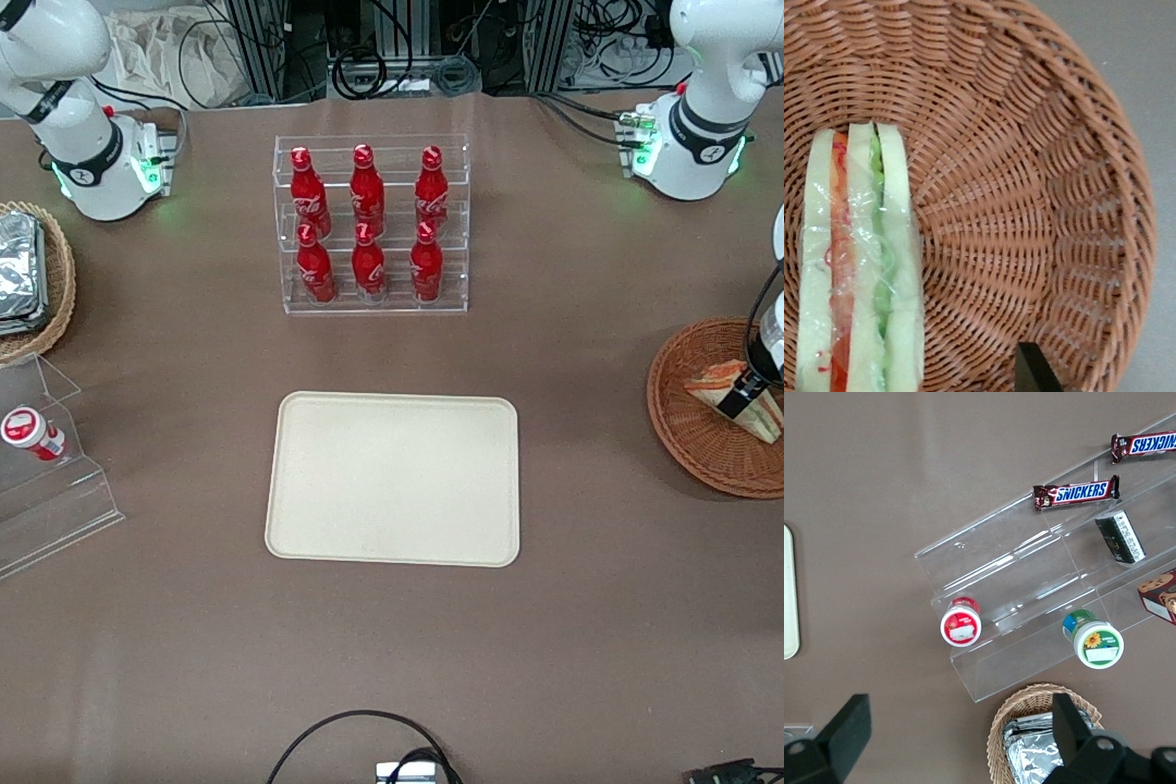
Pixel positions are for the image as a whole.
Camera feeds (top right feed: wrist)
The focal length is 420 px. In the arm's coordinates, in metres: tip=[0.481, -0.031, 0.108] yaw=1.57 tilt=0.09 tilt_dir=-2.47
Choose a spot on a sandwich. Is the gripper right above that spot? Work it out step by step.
Sandwich: pixel (860, 284)
Where the gripper would land: (895, 350)
Offset right in the image ~ -0.015 m
Offset up in the image ~ 0.024 m
Image right, in the arm's axes = (cos(yaw), sin(yaw)) = (cos(1.57), sin(1.57)) = (0.001, 1.000)
Image up, in the arm's axes = (-sin(yaw), cos(yaw)) = (-1.000, 0.001)
Move = offset right * image right + offset up * image up = -0.015 * (0.001, 1.000) + 0.024 * (-1.000, 0.001) = (-0.024, -0.015) m
Target = tip + move = (0.481, -0.031) + (-0.024, -0.015) = (0.457, -0.046) m
Length of the move = sqrt((-0.024)**2 + (-0.015)**2) = 0.028 m
Lined up (within 0.02 m)? 0.028 >= 0.02, so no
